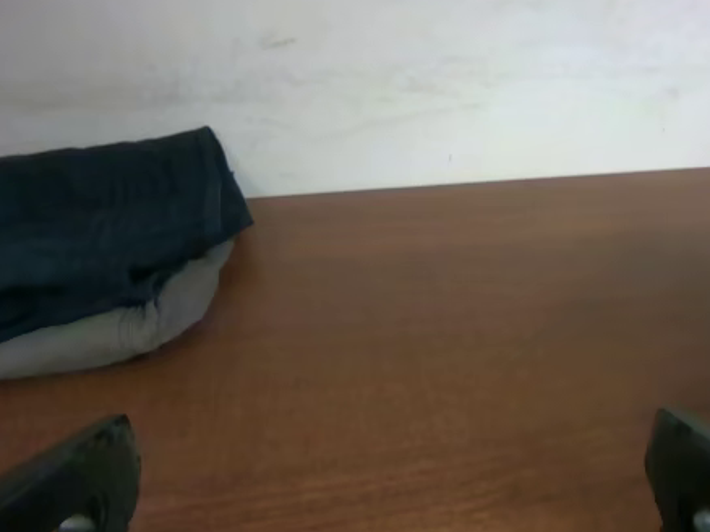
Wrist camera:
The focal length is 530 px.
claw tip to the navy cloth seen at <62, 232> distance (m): 0.43
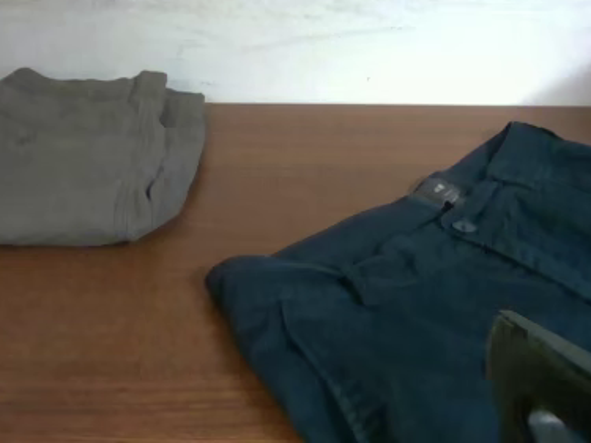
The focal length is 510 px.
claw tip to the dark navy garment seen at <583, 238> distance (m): 0.39
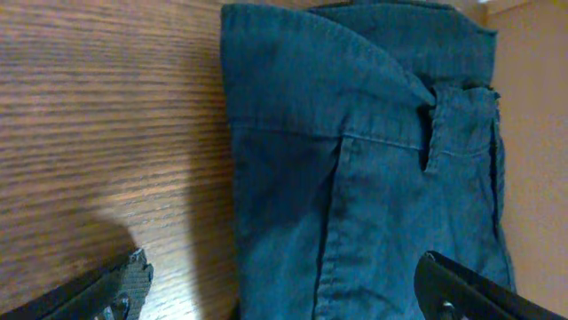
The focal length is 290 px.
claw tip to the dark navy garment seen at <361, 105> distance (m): 0.07
